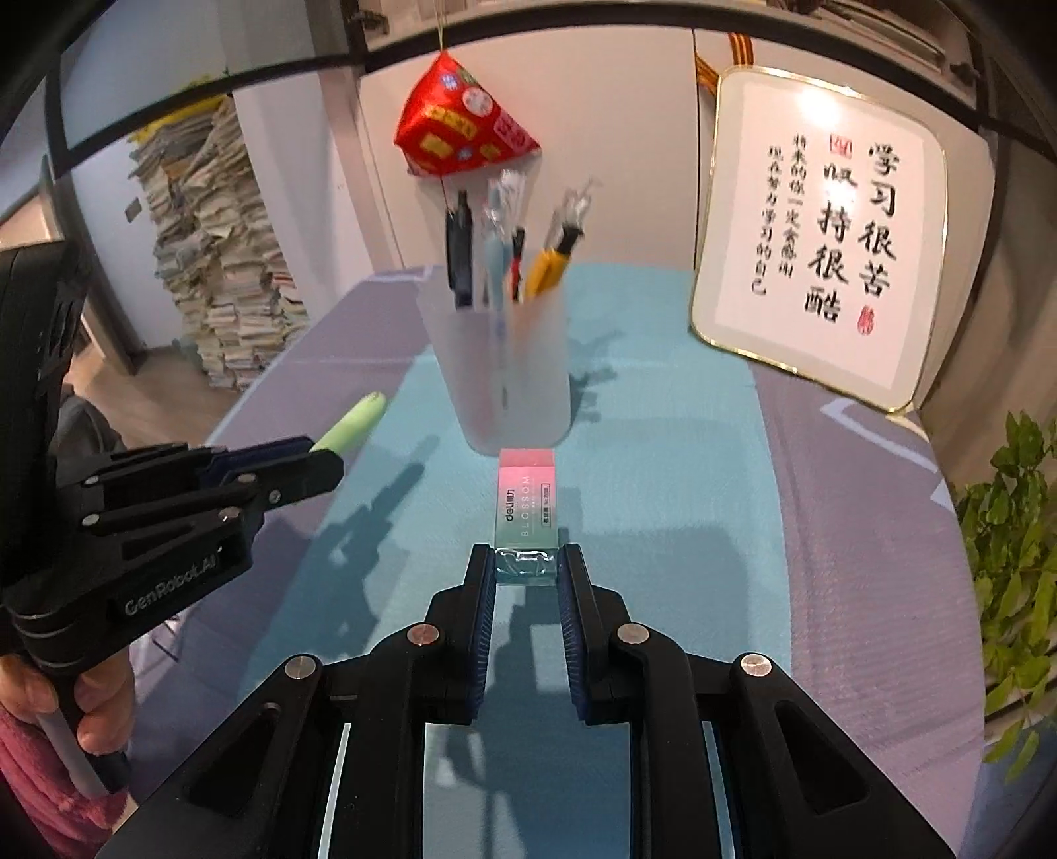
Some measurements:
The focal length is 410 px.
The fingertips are 5.2cm off the table.
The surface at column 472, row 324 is 8.7cm above the table.
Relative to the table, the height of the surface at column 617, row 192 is 3.9cm.
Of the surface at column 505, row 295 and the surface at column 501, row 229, the surface at column 505, row 295 is lower.
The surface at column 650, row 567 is 0.0cm above the table.
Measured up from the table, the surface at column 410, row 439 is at 0.0cm.
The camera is 17.2cm above the table.
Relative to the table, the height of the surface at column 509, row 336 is 7.8cm.
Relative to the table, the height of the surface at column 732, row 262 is 6.3cm.
